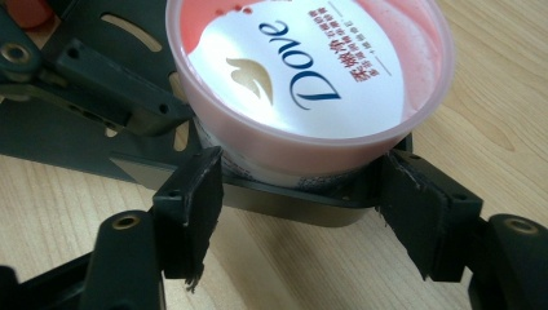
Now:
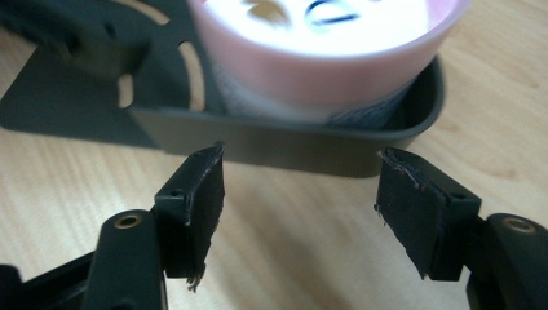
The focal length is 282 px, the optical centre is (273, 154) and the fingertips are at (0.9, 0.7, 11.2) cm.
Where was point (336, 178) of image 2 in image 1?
[309, 225]
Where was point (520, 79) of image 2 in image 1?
[498, 141]
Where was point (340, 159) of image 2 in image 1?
[312, 214]
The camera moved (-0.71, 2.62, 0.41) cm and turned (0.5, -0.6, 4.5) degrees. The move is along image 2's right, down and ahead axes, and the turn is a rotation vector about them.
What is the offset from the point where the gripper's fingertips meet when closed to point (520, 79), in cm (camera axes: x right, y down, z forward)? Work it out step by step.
In image 1: (498, 141)
Lens distortion: small
Corrected for the turn = (498, 141) rotated by (-0.5, 0.6, -4.5) degrees = (501, 125)
Disparity in y = 125 − 79 = 46 px
Pixels from centre = 125 − 154 = -29 px
Depth = (focal length × move down − pixels from centre × move ahead) ÷ disparity = (282 × 2.62 − (-29) × 0.41) ÷ 46 = (738.84 − (-11.89)) ÷ 46 = 750.73 ÷ 46 = 16.3 cm
Right of the camera = (x − centre x) × depth ÷ focal length = (520 − 273) × 16.3 ÷ 282 = 14.3 cm
Down from the camera = (y − centre y) × depth ÷ focal length = (79 − 154) × 16.3 ÷ 282 = -4.3 cm
Offset = (right, down, depth) − fingertips = (14.3, -4.3, 16.3) − (0.9, 0.7, 11.2) = (13.4, -5.0, 5.1) cm
Between the fingers? no
